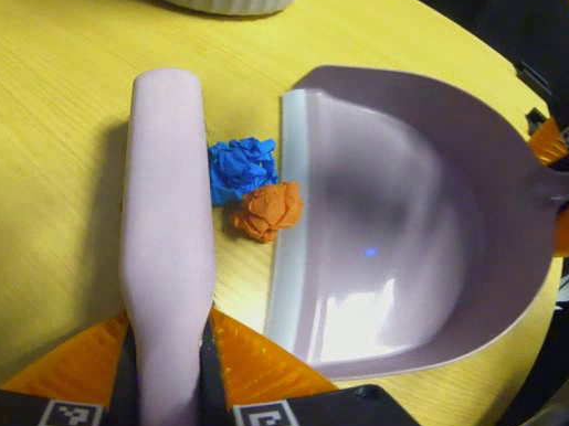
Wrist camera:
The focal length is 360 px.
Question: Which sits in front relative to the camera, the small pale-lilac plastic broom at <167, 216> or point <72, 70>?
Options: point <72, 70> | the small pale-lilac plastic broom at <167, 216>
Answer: the small pale-lilac plastic broom at <167, 216>

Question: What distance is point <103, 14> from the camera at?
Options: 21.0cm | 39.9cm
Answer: 21.0cm

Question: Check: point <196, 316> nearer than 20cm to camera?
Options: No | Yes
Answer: Yes

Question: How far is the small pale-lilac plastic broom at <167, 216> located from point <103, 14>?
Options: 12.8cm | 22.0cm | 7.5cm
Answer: 22.0cm

